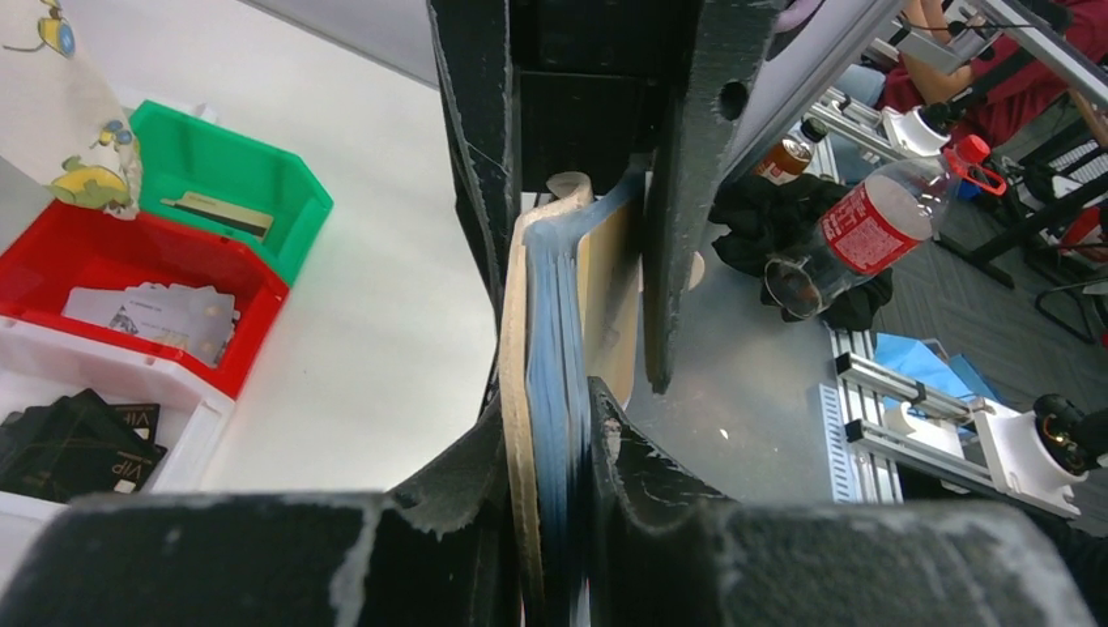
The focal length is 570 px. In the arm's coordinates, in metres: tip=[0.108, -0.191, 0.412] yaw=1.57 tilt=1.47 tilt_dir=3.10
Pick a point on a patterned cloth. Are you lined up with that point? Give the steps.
Patterned cloth: at (71, 144)
Where the gripper would land if lowered vertically: (375, 586)
Offset right in the image ≈ -0.243 m
Offset up in the image ≈ 0.214 m
Image right, in the arm's axes = (cos(yaw), sin(yaw)) = (cos(1.57), sin(1.57)) = (0.001, 1.000)
Image up, in the arm's axes = (-sin(yaw), cos(yaw)) = (-1.000, 0.001)
Move = offset right * image right + offset up * image up = -0.243 * (0.001, 1.000) + 0.214 * (-1.000, 0.001) = (-0.214, -0.243) m
New position = tip + move = (0.108, -0.191) + (-0.214, -0.243) = (-0.106, -0.434) m
Distance to move = sqrt((-0.214)^2 + (-0.243)^2) = 0.324 m
Lined up (within 0.02 m)? 0.324 >= 0.02, so no
